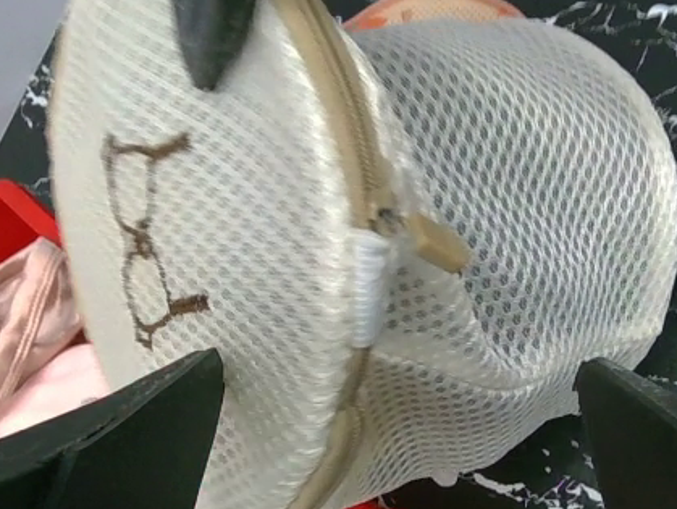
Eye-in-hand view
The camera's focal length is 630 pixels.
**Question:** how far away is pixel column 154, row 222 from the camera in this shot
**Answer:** Approx. 16.0cm.

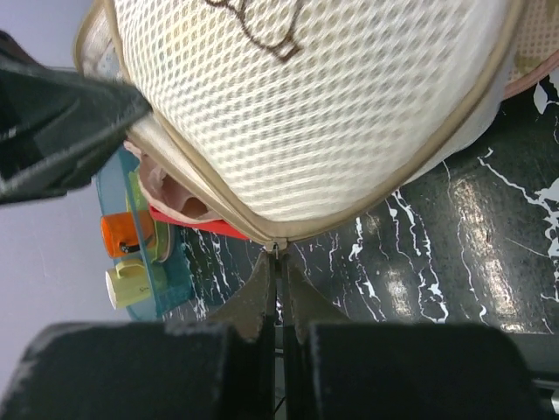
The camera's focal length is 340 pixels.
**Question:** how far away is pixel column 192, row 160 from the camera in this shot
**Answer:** Approx. 14.5cm.

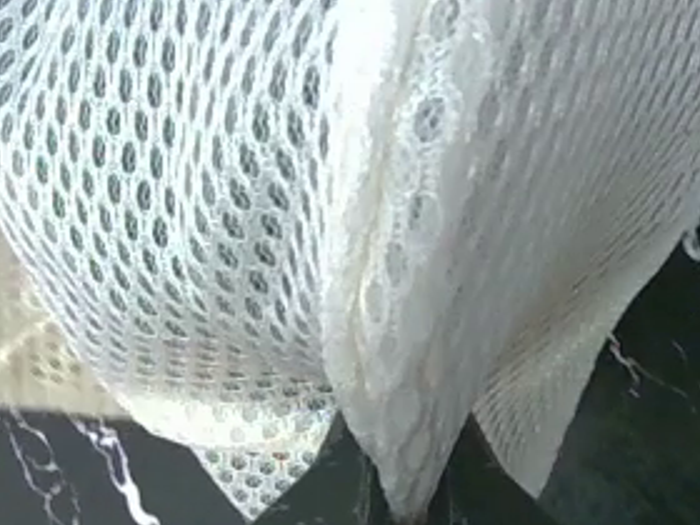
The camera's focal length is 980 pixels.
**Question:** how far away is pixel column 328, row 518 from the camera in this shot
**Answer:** Approx. 9.4cm.

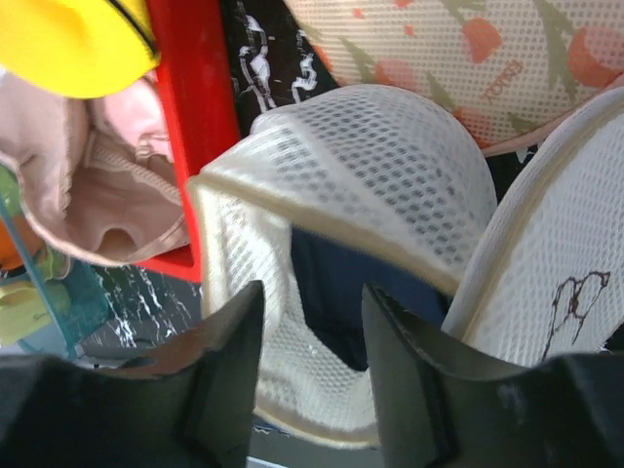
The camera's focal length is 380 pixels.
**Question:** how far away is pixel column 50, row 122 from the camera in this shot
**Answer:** Approx. 32.0cm.

